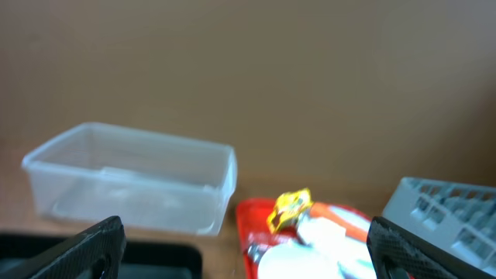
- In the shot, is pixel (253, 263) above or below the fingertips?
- below
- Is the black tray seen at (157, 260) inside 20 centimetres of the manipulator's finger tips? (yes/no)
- no
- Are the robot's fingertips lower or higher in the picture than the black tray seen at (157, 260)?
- higher
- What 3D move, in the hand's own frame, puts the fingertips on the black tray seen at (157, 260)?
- left by 12.6 centimetres, then down by 23.1 centimetres, then forward by 16.7 centimetres
